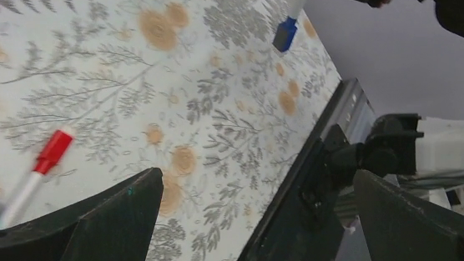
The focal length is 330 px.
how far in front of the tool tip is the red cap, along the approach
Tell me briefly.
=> About 5.1 cm.
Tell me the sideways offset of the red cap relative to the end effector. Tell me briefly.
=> 14.4 cm to the left to line up with the red cap.
